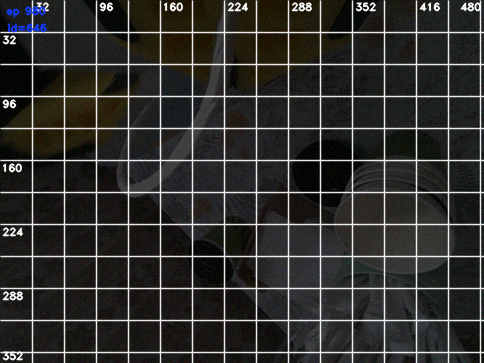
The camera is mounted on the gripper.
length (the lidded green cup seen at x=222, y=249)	12.3 cm
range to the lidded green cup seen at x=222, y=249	47.9 cm
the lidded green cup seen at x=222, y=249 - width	7.7 cm
